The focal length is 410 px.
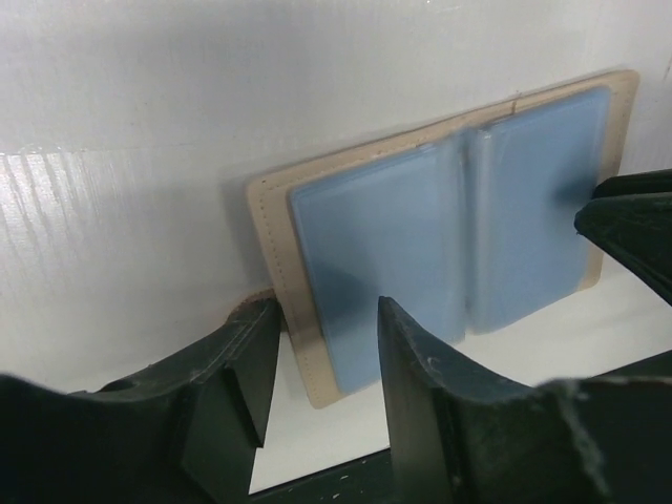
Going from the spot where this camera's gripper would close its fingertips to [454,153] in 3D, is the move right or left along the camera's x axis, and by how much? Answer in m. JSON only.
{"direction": "right", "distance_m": 0.046}

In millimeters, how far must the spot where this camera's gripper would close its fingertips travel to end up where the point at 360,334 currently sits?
29

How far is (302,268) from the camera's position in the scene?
0.480ft

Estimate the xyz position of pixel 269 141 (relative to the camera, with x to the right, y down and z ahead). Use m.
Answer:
(-0.021, -0.035, 0.124)

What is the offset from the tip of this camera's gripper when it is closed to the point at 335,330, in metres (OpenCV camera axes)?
(0.003, 0.013, 0.014)

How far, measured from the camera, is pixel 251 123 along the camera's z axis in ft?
0.392

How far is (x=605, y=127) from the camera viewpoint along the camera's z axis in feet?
0.560

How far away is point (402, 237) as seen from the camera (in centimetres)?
15.6

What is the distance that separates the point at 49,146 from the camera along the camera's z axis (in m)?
0.104

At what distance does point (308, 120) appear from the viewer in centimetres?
12.5

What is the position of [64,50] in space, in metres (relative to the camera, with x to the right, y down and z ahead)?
(-0.065, -0.049, 0.096)

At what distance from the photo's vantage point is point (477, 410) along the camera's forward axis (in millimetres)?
42

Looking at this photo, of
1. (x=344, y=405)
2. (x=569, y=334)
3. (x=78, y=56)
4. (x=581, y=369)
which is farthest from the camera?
(x=581, y=369)

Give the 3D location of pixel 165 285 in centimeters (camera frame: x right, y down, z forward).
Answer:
(-5.6, 0.9, 13.2)

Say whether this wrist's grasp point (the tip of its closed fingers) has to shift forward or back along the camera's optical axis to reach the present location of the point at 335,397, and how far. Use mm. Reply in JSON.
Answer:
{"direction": "forward", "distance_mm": 35}

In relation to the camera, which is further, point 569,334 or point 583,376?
point 583,376

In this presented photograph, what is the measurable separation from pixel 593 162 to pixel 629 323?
13.9cm

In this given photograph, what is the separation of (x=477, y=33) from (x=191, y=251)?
0.116m

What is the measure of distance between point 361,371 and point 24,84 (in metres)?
0.151

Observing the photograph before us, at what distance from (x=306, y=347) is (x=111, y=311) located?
71mm

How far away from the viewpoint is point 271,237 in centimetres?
13.8

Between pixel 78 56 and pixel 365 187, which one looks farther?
pixel 365 187

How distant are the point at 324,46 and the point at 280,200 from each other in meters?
0.047

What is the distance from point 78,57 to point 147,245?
0.052 meters

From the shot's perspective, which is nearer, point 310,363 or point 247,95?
point 247,95

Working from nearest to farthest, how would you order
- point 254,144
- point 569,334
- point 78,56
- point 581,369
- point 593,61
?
point 78,56 → point 254,144 → point 593,61 → point 569,334 → point 581,369

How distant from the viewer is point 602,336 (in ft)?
0.833
